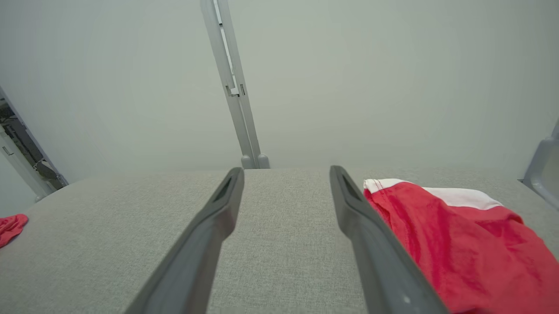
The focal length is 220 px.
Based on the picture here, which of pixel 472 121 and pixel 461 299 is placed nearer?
pixel 461 299

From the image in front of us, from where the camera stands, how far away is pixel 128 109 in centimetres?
81.8

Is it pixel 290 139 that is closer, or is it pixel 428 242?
pixel 428 242

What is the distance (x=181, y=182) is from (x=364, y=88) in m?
0.57

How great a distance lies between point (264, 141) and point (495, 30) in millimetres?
723

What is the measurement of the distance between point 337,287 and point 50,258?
441 mm

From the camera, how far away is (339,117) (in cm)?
70.8

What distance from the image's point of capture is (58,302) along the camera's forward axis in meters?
0.26

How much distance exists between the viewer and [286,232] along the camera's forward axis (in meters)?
0.30

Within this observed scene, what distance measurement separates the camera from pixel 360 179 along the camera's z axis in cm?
38.7

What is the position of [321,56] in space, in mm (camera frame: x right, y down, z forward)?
(124, -292, 630)

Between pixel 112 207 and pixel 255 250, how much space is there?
33.6 centimetres

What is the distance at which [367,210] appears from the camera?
0.267 feet

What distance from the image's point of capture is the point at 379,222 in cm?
7.7

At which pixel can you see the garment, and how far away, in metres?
(458, 244), 0.188 metres

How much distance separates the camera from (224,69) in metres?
0.70

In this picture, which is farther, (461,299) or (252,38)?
(252,38)

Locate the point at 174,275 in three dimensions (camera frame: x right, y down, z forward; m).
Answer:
(-0.029, 0.033, 0.059)
